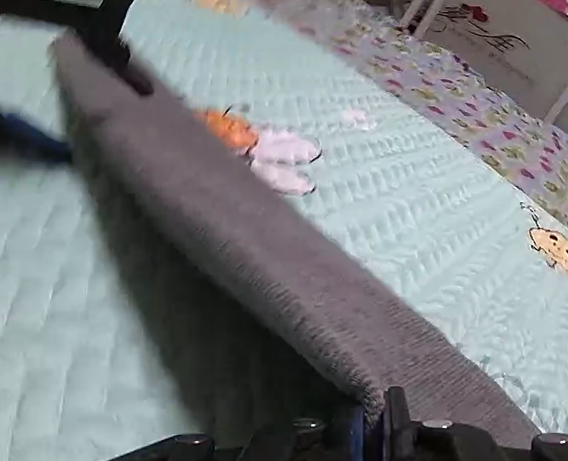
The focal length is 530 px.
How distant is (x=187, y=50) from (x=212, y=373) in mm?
388

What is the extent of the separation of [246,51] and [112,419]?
19.58 inches

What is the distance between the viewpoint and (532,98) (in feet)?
6.426

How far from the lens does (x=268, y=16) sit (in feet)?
2.630

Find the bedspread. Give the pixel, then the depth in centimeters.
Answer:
(18, 306), 19.5 centimeters

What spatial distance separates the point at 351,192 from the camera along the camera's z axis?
0.423 meters

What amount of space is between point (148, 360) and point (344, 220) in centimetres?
20.7

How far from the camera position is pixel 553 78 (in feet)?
6.201

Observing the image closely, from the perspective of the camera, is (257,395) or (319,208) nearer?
(257,395)

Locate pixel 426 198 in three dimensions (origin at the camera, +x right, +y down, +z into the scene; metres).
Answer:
(0.133, -0.031, 0.490)

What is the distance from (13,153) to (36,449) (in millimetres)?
173

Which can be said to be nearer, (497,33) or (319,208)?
(319,208)

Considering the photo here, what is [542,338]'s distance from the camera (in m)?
0.377

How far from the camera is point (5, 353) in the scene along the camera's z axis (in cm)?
17.6

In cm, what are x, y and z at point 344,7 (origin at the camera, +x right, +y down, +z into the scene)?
(13.7, -57.7, 129.6)

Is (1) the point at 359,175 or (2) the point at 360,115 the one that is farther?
(2) the point at 360,115

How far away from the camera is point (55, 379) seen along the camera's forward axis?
0.583ft

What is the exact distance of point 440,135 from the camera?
2.316ft
